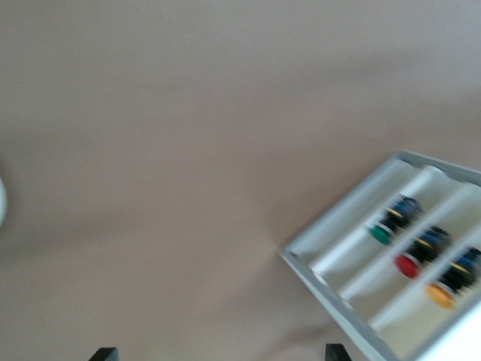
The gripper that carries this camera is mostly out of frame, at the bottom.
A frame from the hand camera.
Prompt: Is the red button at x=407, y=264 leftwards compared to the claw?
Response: nope

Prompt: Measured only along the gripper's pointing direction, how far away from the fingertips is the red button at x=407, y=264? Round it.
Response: 31 cm

